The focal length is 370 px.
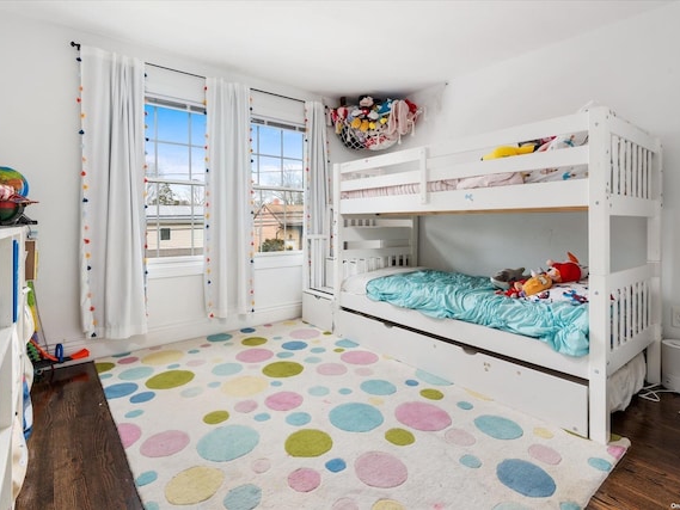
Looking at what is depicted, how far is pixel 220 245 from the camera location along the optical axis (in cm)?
320

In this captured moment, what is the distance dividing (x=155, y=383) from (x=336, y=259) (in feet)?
5.39

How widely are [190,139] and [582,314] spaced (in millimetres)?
3094

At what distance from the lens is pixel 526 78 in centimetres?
299

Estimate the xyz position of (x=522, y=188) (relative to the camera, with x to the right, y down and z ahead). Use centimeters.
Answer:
(97, -36, 202)

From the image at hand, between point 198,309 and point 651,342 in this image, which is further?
point 198,309

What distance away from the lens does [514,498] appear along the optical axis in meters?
1.36

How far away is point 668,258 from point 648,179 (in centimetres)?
53

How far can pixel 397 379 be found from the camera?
237cm

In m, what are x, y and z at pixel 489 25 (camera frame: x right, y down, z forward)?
(1.00, -1.54, 2.54)

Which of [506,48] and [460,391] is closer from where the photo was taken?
[460,391]

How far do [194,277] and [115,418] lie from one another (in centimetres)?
147

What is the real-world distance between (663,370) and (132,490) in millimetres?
2864

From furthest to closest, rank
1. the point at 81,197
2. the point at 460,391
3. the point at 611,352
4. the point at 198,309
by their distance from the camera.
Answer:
the point at 198,309 → the point at 81,197 → the point at 460,391 → the point at 611,352

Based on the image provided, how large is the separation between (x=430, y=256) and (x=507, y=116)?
1.39 meters

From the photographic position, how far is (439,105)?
11.9ft

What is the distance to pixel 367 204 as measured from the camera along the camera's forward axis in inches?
117

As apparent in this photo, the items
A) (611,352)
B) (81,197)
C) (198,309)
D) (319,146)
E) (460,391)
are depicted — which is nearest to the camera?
(611,352)

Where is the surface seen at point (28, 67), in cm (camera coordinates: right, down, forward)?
(-207, -125, 243)

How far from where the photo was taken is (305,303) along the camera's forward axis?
3.72 m

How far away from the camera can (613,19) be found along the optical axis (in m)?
2.49

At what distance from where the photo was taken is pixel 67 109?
8.43ft

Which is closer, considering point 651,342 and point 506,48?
point 651,342
